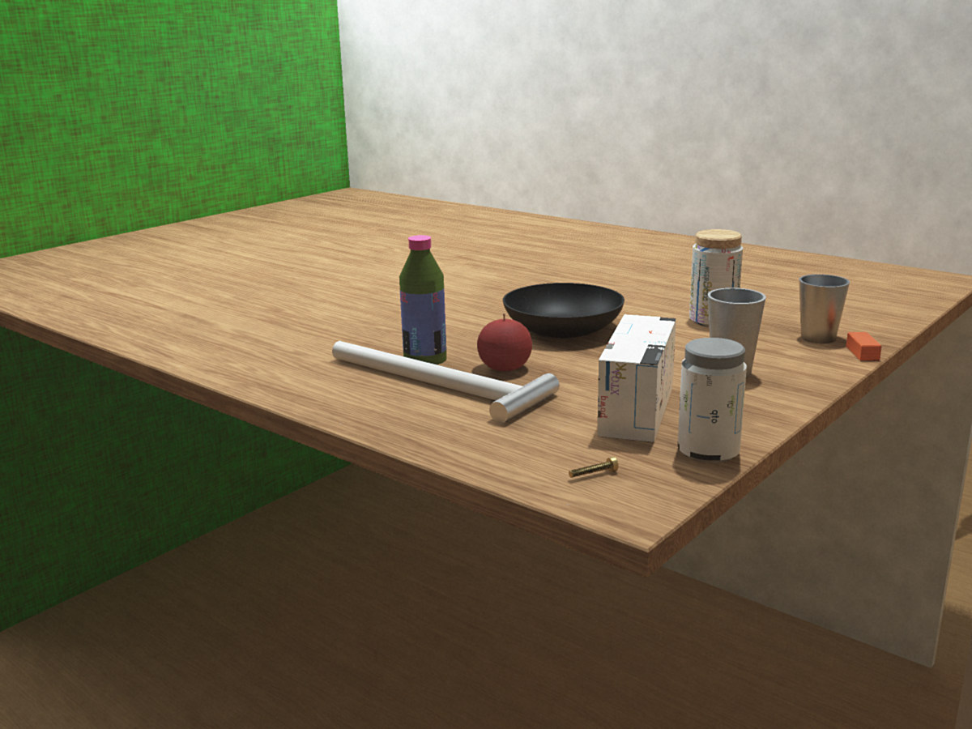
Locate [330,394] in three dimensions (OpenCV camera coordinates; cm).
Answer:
(-19.6, 3.8, 123.0)

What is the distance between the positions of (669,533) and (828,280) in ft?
2.127

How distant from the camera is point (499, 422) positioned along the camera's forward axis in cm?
113.5

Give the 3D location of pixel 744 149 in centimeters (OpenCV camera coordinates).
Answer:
(49.8, -41.4, 188.3)

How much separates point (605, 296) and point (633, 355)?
1.398ft

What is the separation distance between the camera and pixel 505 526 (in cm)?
249.9

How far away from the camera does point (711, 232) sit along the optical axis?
4.714 feet

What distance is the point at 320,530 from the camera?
98.42 inches

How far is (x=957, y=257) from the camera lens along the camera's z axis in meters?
1.689

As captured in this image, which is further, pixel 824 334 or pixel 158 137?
pixel 158 137

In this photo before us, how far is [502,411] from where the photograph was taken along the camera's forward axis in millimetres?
1127

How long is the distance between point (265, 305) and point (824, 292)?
2.846 feet

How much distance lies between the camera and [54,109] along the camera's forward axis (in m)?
1.974

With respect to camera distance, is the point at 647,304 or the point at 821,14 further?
the point at 821,14

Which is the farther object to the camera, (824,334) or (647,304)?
(647,304)

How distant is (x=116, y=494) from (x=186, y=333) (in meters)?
0.957

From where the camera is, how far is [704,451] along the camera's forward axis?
101.7 centimetres
